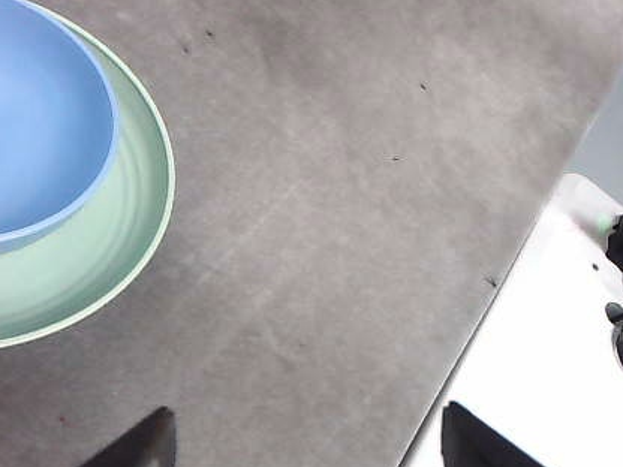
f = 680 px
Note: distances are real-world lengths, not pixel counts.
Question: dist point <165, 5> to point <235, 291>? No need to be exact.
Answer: About 0.20 metres, straight-line.

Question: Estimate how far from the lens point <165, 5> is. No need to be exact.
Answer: 0.44 metres.

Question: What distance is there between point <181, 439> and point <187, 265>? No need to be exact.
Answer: It's about 0.09 metres.

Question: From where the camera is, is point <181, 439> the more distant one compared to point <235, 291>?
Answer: no

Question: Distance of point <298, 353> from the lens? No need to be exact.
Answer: 0.37 metres.

